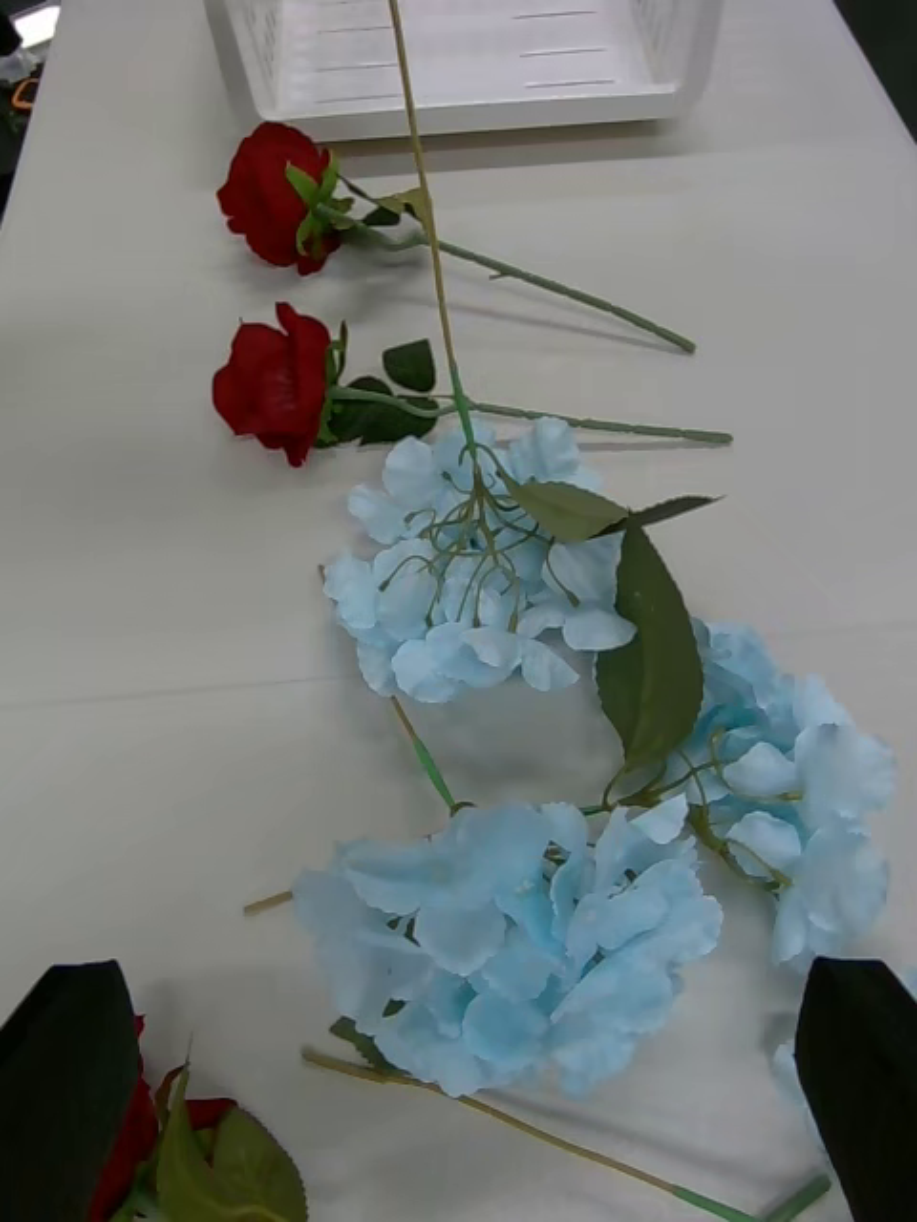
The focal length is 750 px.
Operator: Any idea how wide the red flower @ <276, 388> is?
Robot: 5.8 centimeters.
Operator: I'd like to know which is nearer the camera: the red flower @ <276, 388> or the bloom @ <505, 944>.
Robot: The bloom.
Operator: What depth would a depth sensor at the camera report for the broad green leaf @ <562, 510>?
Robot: 35.1 centimeters.
